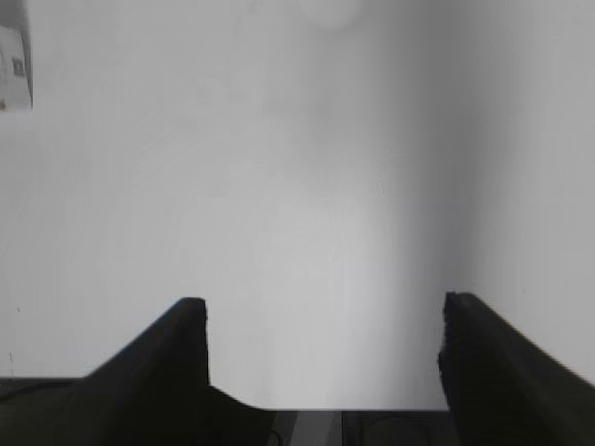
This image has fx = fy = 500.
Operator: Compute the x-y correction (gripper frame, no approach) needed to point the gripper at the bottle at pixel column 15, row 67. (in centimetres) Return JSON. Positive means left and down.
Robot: {"left_cm": 19.7, "down_cm": -3.2}
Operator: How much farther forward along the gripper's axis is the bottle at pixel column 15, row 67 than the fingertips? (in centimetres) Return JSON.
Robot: {"answer_cm": 24.9}
